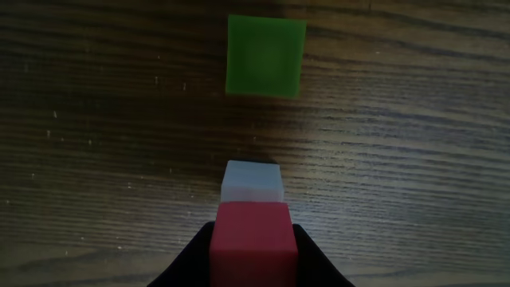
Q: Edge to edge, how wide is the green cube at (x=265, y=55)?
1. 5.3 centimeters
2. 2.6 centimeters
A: 2. 2.6 centimeters
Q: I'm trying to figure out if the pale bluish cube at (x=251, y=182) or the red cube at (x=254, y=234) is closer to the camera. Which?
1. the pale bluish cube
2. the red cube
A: 2. the red cube
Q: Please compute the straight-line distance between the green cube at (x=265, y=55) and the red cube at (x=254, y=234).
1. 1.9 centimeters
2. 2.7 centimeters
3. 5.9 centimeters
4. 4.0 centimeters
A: 3. 5.9 centimeters
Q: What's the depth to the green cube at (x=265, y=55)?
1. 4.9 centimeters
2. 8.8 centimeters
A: 2. 8.8 centimeters
